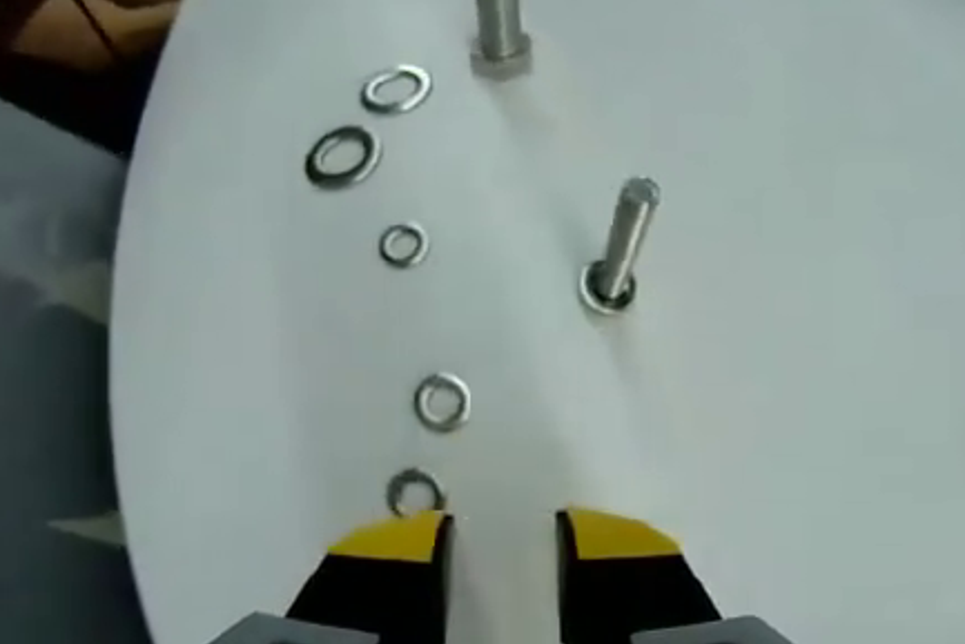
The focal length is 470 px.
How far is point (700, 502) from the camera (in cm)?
13.1
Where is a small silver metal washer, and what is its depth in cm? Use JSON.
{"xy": [442, 384], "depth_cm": 15.4}
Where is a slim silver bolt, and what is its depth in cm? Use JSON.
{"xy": [502, 41], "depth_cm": 19.6}
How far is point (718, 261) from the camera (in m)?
0.16
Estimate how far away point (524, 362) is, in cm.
15.5
